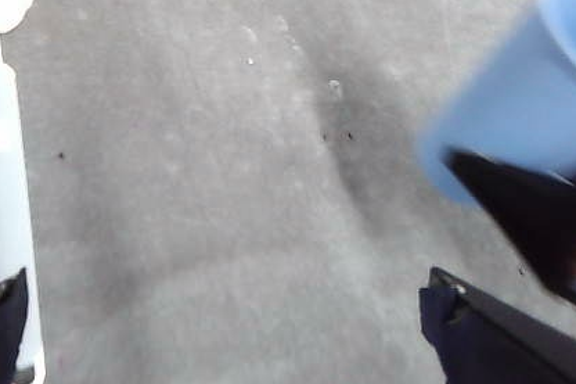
### The handle seen at (10, 226) is on the left or the right of the end effector? Reply in plain English.
Relative to the gripper, the handle seen at (10, 226) is on the left.

### Estimate how far from the lens the handle seen at (10, 226) is. Reply in plain English.
The depth of the handle seen at (10, 226) is 28.7 cm.

